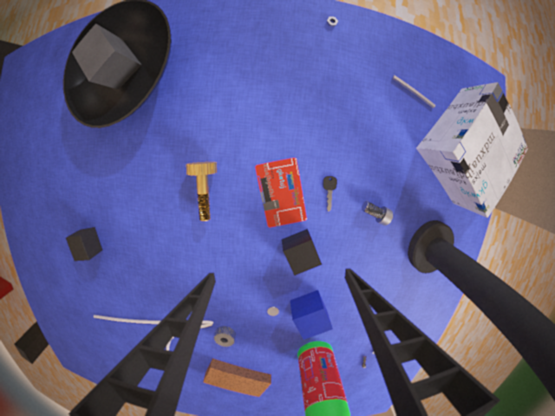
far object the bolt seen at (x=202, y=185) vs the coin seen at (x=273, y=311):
the coin
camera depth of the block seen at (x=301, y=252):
11 inches
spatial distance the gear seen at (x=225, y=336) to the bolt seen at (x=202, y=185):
10 inches
